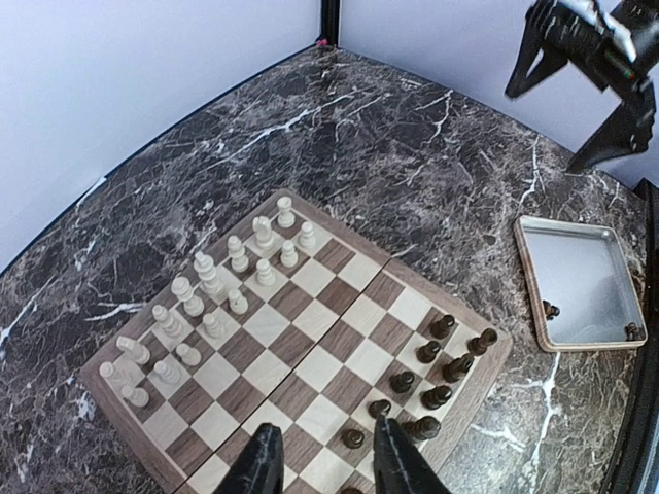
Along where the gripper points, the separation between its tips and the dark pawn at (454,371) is 13 centimetres.
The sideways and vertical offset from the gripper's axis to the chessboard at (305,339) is 2 centimetres to the left and 10 centimetres down.
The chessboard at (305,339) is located 20 centimetres from the end effector's fingertips.
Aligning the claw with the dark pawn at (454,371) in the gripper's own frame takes 10 centimetres to the right and 10 centimetres down.
